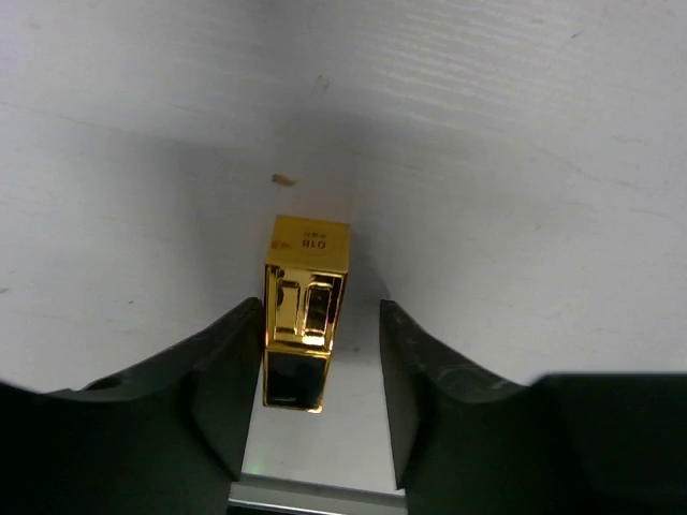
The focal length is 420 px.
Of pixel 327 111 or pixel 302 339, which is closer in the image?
pixel 327 111

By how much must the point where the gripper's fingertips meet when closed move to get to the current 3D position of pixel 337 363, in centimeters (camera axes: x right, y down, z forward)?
(0.6, 2.6, 2.6)

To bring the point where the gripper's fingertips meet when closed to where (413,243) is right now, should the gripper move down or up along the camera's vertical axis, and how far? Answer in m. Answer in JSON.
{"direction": "up", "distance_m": 0.023}

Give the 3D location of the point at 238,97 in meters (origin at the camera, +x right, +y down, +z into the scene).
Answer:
(-0.024, -0.041, 0.105)

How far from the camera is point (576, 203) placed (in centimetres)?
12.0

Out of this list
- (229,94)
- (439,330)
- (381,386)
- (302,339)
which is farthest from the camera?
(381,386)

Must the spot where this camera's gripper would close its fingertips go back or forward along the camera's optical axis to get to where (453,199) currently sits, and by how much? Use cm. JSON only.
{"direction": "back", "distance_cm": 2.8}

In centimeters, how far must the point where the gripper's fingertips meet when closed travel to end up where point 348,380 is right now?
4.9

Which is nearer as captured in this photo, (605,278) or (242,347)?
(242,347)

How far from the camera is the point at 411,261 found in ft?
0.45

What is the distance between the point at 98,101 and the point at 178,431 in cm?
8.6

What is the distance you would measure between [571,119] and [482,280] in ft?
0.19

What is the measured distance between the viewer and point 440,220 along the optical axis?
12.6 cm

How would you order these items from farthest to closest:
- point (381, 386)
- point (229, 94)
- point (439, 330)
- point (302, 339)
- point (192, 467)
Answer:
1. point (381, 386)
2. point (439, 330)
3. point (302, 339)
4. point (229, 94)
5. point (192, 467)

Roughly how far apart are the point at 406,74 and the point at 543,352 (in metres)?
0.12

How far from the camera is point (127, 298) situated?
0.512 feet

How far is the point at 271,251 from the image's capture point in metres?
0.12

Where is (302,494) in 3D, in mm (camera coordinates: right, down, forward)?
(-21, 149, 268)

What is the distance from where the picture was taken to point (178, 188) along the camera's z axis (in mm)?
124

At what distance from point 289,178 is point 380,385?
0.11 meters

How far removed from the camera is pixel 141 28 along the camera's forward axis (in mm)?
95

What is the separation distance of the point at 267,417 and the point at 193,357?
0.425 feet

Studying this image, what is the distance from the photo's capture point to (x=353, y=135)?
0.361ft

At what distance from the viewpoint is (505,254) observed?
0.13 metres

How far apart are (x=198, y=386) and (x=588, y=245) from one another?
0.12m

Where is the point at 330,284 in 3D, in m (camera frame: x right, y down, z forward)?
(-0.002, 0.007, 0.118)

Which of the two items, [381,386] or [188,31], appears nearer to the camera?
[188,31]
